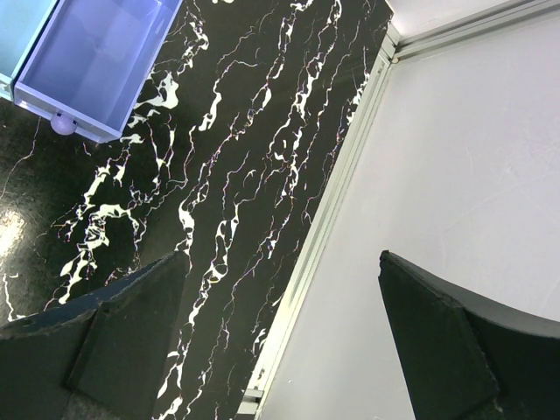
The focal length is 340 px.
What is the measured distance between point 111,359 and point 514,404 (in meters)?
0.090

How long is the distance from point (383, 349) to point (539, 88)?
387mm

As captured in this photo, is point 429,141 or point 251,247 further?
point 429,141

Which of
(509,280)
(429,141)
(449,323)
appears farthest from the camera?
(429,141)

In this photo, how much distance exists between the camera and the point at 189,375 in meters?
0.414

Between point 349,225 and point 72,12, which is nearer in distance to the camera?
point 72,12

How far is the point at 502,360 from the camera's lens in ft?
0.212

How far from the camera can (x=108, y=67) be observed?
13.14 inches

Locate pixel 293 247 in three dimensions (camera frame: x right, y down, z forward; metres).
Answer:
(0.014, 0.048, 0.493)

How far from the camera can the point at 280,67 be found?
457 millimetres

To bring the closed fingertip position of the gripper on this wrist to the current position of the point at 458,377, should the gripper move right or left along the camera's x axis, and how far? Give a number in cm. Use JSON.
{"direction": "right", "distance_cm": 4.4}

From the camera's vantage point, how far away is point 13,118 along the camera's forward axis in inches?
11.70

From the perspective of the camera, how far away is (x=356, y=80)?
1.783 ft

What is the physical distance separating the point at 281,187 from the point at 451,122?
0.902ft

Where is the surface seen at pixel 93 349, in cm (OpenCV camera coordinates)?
(-4.4, 3.1, 7.8)

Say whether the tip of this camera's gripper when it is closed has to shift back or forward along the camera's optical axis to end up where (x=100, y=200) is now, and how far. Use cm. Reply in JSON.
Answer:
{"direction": "forward", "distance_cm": 19.3}

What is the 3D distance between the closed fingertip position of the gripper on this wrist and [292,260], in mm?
348

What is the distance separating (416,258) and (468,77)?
0.292 meters

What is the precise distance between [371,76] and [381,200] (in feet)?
0.715

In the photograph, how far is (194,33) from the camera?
1.264 feet

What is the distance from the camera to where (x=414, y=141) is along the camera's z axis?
54.4 cm

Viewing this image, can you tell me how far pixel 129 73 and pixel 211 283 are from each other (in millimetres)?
251

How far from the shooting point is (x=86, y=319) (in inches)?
3.04

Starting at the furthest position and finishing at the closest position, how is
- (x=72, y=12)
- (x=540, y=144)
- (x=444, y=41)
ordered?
(x=444, y=41), (x=540, y=144), (x=72, y=12)

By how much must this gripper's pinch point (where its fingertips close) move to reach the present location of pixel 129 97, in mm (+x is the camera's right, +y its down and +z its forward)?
(-134, -122, 152)

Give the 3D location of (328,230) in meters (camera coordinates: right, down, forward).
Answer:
(0.077, 0.029, 0.584)

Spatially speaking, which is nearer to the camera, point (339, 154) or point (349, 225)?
point (339, 154)
